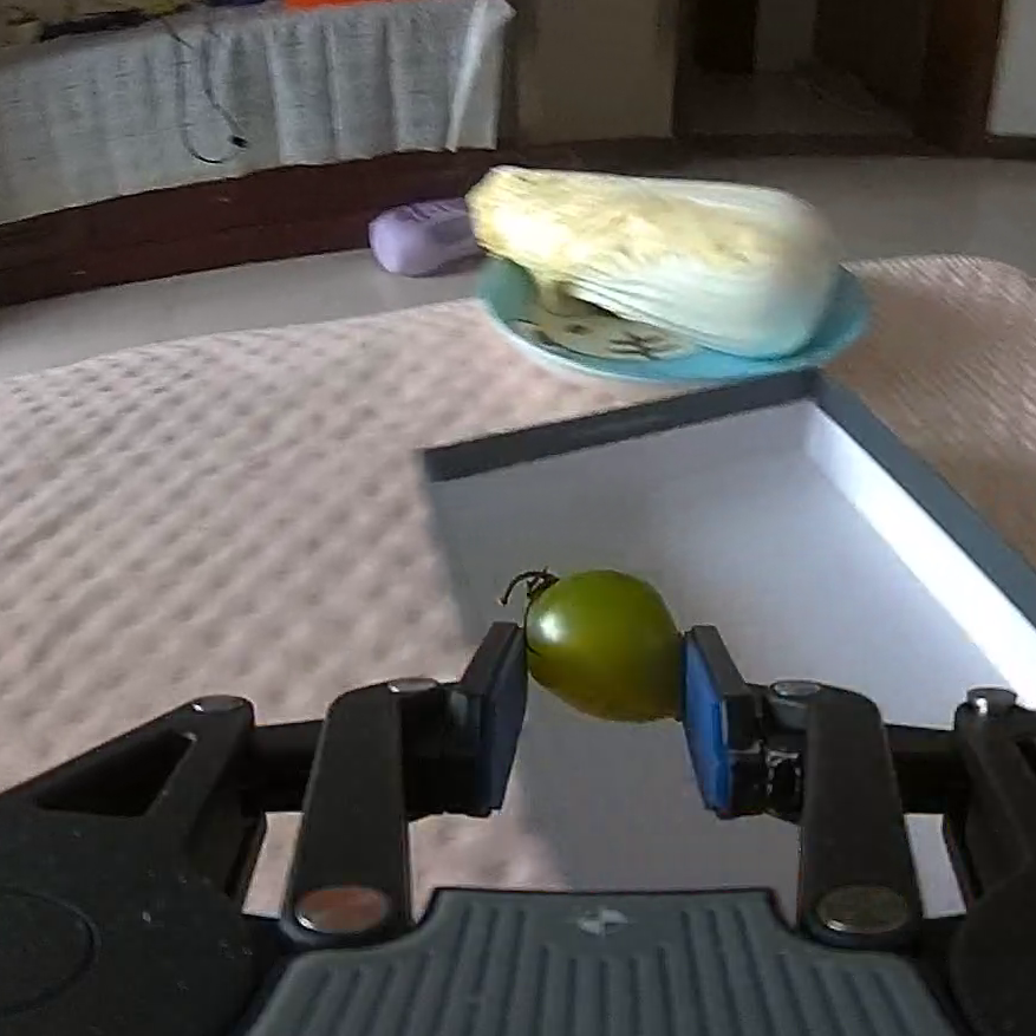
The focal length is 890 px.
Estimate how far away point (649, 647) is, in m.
0.143
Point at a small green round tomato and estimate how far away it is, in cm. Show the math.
Position in the image: (604, 640)
Edges: (592, 571), (592, 715)
Size in pixels = 715 - 571 = 144 px
Physical size ~ 2.5 cm
Depth = focal length * physical size / size in pixels = 890 * 2.5 / 144 = 15.5 cm
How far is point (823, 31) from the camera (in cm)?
317.3
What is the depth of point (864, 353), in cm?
46.7
